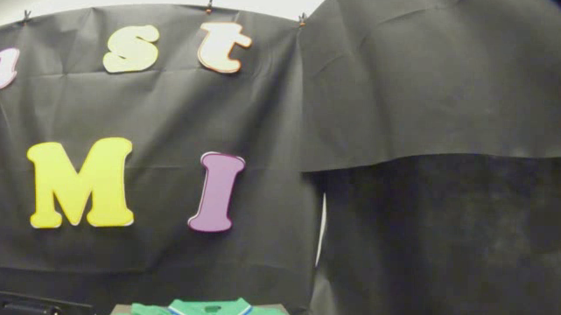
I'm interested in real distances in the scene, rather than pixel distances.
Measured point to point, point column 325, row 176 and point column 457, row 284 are 0.569 m apart.
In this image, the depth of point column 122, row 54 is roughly 0.817 m.
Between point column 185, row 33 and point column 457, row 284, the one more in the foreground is point column 457, row 284.
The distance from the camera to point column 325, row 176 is 0.909 m.
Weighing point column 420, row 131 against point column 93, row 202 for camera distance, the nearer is point column 420, row 131.
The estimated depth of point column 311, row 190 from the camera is 0.907 m.
